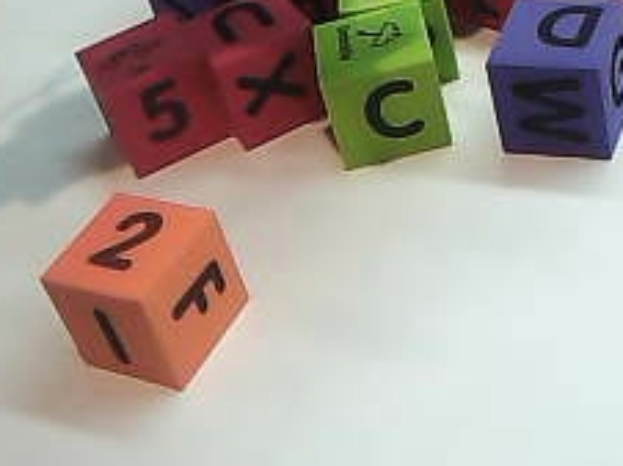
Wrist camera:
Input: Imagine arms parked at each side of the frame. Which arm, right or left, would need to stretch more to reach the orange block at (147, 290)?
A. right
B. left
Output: A. right
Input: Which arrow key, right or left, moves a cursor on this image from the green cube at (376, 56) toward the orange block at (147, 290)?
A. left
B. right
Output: A. left
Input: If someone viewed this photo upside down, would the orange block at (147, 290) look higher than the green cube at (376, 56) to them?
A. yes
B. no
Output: A. yes
